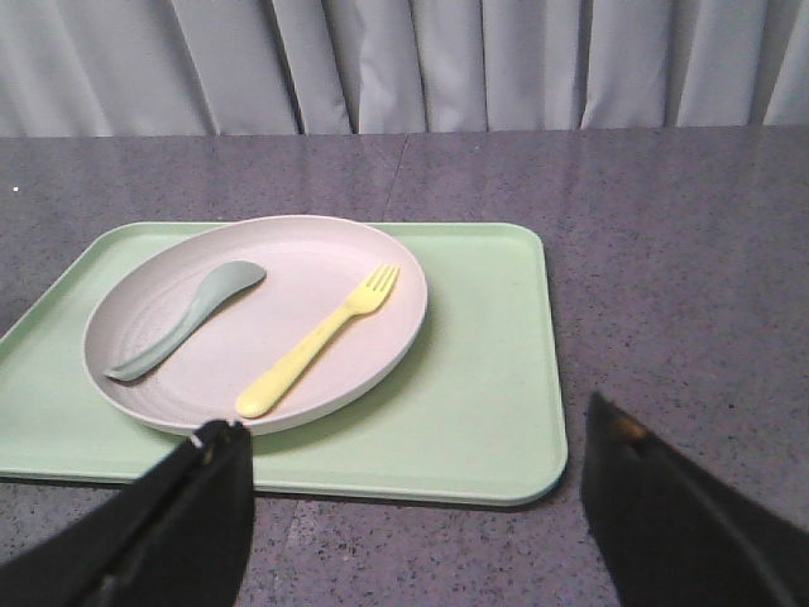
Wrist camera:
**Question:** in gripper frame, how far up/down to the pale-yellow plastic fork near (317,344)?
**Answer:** Down: 10.6 centimeters.

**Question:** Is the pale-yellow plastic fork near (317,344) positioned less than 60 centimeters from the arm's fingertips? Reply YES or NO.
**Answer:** YES.

